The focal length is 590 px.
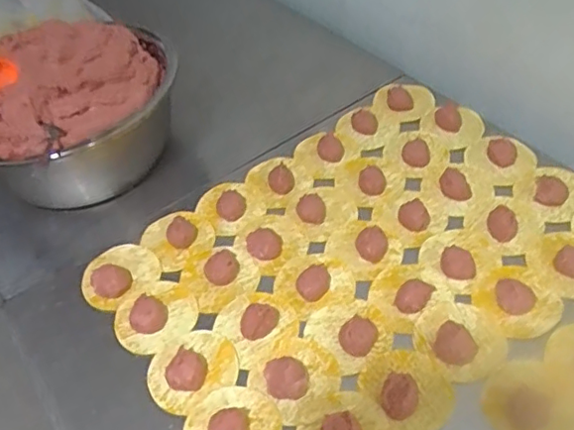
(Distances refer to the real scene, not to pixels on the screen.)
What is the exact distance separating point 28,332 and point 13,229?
17.7 centimetres

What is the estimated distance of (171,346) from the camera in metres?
0.571

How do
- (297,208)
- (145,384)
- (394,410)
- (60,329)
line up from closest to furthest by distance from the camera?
1. (394,410)
2. (145,384)
3. (60,329)
4. (297,208)

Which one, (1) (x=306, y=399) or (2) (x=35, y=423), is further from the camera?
(2) (x=35, y=423)

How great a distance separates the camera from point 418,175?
68.3 cm

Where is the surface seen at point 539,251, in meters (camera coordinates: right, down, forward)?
(0.261, 0.037, 0.599)

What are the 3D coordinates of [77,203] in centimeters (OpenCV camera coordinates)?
(-24.8, -1.4, 70.1)

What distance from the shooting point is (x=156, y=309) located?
58.4 centimetres

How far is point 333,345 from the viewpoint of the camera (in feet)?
1.809

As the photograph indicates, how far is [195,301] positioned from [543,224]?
376mm

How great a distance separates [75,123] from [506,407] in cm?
52.1

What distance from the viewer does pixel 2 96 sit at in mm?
617

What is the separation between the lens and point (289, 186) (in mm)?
691

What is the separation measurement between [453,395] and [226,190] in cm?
34.0

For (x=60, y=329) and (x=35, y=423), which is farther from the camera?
(x=35, y=423)

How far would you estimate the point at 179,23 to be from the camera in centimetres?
120.0

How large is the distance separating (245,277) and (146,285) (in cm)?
10.6

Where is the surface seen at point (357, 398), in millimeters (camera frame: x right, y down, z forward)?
(62, 162, 514)

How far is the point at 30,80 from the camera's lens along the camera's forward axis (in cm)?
62.9

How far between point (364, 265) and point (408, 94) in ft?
0.924

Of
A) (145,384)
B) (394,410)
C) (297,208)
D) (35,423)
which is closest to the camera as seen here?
(394,410)

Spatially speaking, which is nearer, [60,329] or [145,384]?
[145,384]

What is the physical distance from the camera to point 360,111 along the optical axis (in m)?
0.761
